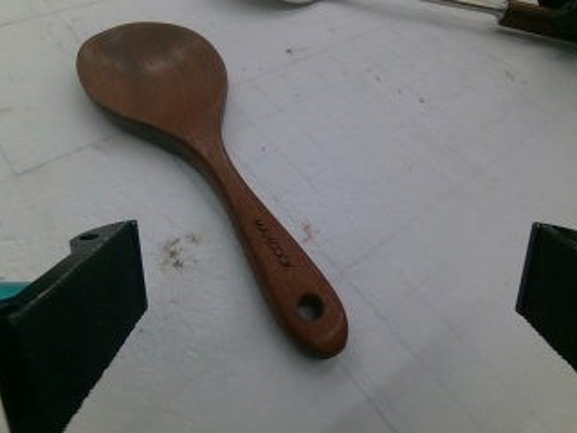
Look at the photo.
Please determine how far apart the wooden spoon near (208, 163) and point (496, 345) are.
A: 14.1 cm B: 25.9 cm
Answer: A: 14.1 cm
Please determine how far apart point (219, 253) and point (15, 186) are.
A: 27.8 cm B: 9.9 cm C: 16.6 cm
Answer: B: 9.9 cm
Please determine how far apart point (384, 76) and point (289, 313) are.
A: 17.2 cm B: 33.7 cm
Answer: A: 17.2 cm
